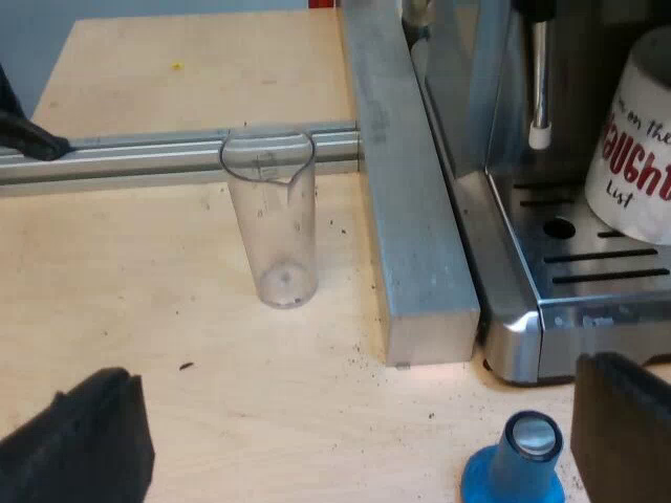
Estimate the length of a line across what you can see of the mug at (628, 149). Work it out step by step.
Real size ≈ 9.7 cm
Endpoints: (628, 59), (628, 235)
Size in pixels = 235 - 59 = 176 px
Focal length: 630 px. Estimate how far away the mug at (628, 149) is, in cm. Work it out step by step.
Distance = focal length · real size / size in pixels = 630 · 9.7 / 176 = 34.7 cm
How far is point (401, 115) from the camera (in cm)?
46.6
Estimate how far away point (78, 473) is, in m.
0.094
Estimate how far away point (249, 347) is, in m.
0.389
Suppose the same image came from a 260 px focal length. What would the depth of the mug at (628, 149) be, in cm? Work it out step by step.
Distance = focal length · real size / size in pixels = 260 · 9.7 / 176 = 14.3 cm
